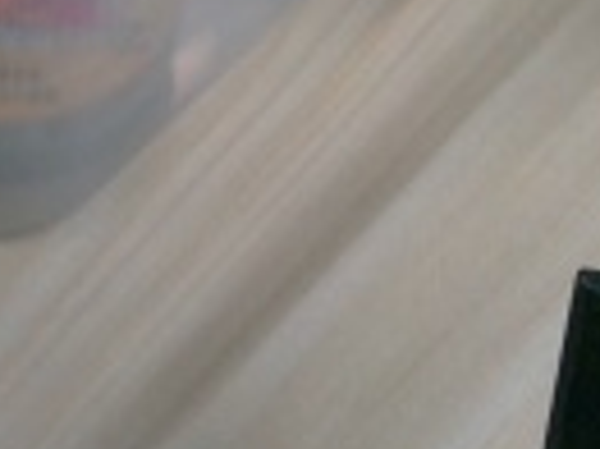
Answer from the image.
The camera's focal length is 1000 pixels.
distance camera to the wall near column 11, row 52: 8.4 inches
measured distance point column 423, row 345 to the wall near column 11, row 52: 4.2 inches
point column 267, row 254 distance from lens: 8.1 inches
